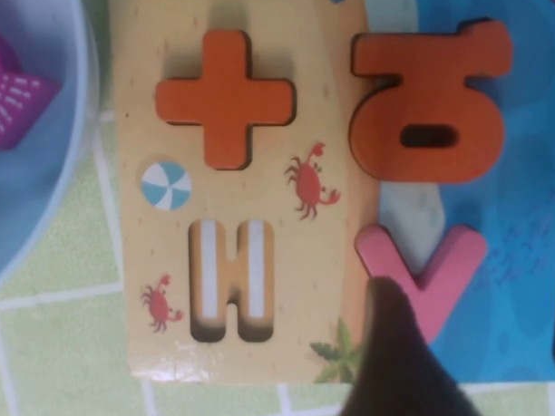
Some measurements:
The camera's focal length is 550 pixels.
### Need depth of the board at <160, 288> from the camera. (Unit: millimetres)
It's roughly 155 mm from the lens.

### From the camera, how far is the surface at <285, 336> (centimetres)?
That's 15.7 cm.

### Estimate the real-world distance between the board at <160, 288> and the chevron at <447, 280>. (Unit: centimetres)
It's about 8.0 cm.

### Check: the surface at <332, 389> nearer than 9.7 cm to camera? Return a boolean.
False

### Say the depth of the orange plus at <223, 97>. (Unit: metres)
Estimated at 0.140 m.

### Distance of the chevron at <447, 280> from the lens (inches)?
Estimated at 5.9 in.

